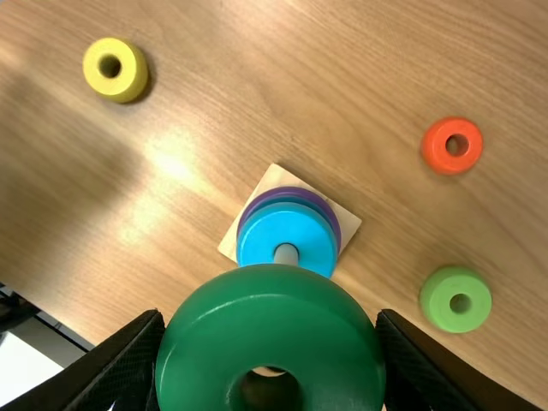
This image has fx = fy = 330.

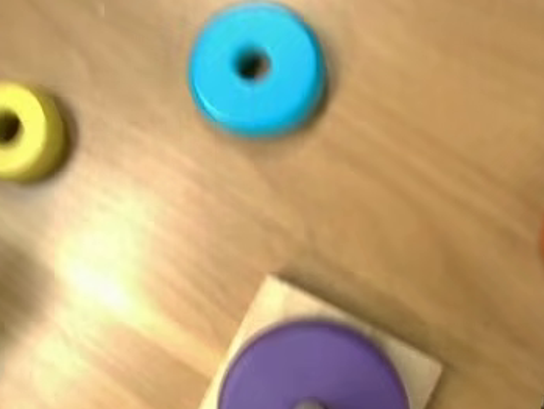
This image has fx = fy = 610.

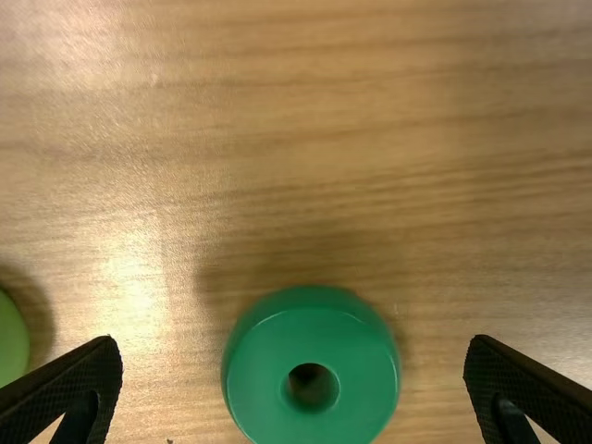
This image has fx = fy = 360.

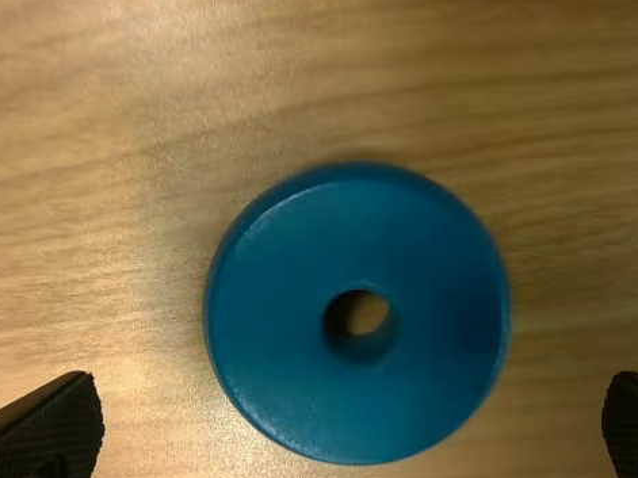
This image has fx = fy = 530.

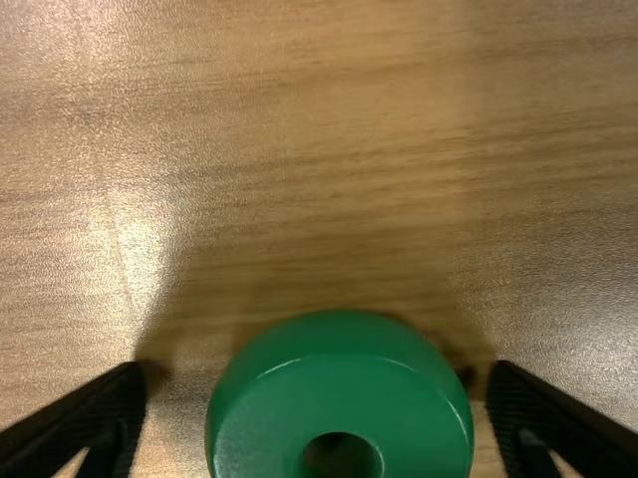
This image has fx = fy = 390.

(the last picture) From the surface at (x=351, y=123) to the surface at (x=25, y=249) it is 8cm.
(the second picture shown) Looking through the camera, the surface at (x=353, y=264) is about 28cm away.
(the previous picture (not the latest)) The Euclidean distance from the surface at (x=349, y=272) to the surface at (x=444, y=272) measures 2cm.
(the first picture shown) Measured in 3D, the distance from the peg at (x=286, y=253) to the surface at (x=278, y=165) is 9cm.
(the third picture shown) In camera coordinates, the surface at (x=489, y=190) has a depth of 12cm.
